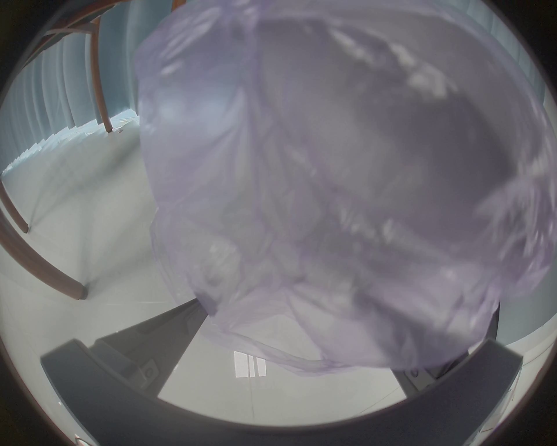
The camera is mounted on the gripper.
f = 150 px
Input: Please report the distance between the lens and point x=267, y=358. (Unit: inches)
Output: Approximately 6 inches.
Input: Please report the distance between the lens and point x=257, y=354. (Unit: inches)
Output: Approximately 6 inches.
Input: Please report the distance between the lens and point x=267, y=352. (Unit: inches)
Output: Approximately 6 inches.
